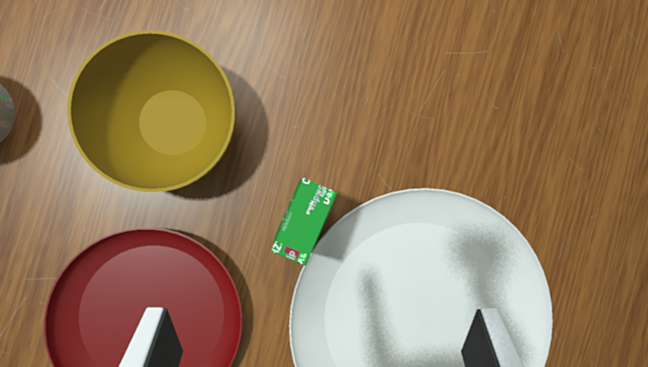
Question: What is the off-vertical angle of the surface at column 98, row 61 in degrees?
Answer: about 7°

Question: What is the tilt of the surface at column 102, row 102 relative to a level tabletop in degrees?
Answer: about 62°

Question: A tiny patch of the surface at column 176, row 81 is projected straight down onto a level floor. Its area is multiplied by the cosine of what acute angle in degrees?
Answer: about 43°

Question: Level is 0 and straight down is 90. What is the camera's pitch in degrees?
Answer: about 85°

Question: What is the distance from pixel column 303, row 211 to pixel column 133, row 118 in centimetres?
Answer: about 18.2cm

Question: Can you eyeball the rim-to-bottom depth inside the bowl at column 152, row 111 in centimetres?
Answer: about 5.5cm

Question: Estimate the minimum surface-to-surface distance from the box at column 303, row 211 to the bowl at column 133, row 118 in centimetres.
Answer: about 6.1cm

